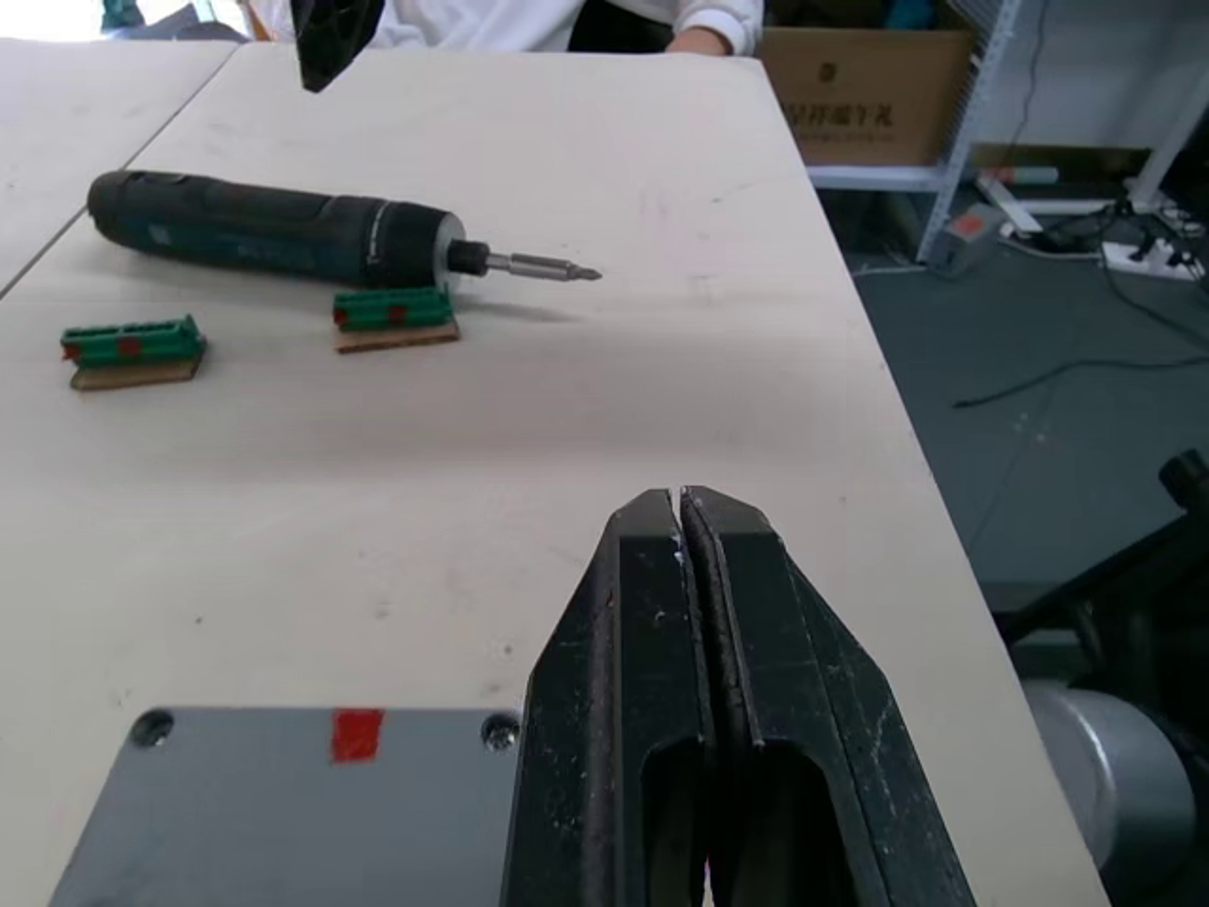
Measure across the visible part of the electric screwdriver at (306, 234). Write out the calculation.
Real size ~ 22.6 cm
Edges: (88, 207), (596, 271)
Apparent size = sqrt((596 - 88)**2 + (271 - 207)**2) = 512 px
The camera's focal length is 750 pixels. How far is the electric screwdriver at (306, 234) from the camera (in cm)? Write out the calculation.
Depth = focal length * real size / apparent size = 750 * 22.6 / 512 = 33.1 cm
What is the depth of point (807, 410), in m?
0.289
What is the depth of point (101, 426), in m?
0.266
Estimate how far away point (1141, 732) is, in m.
0.308
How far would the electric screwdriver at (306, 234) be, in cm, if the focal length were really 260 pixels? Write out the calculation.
Depth = focal length * real size / apparent size = 260 * 22.6 / 512 = 11.5 cm
